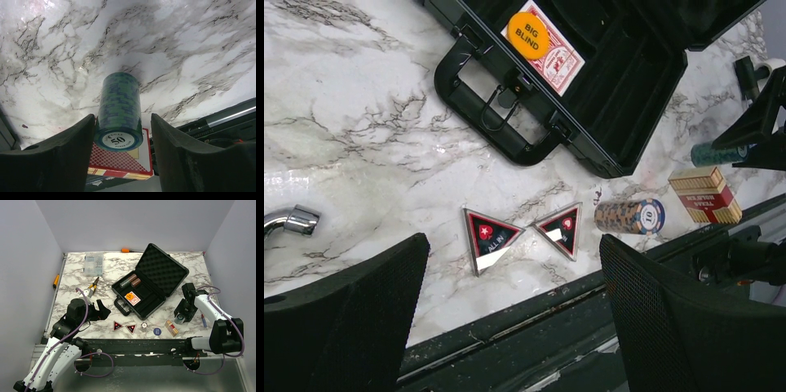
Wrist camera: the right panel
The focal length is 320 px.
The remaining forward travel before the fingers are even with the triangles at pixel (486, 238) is 10 centimeters.
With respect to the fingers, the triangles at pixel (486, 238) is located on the left.
